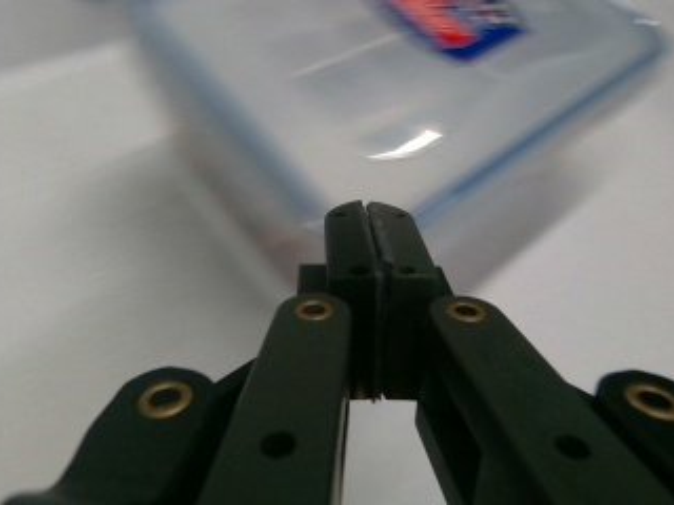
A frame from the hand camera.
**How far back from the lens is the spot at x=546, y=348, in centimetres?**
18.9 centimetres

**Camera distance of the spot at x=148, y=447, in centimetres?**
5.3 centimetres

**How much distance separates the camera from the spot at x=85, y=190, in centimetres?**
18.0 centimetres

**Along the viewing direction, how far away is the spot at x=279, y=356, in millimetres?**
67 millimetres

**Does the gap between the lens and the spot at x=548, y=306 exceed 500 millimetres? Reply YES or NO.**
NO

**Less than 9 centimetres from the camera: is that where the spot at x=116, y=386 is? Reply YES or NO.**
NO

